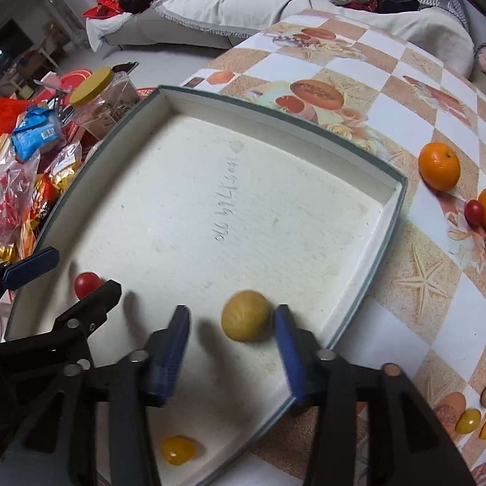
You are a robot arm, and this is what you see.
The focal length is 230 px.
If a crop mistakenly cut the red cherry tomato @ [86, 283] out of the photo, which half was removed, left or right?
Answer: left
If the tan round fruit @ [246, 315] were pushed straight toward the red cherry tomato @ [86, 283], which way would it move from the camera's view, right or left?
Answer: left
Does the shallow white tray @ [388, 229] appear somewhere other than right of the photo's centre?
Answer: no
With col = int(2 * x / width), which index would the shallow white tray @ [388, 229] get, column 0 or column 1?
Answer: column 1
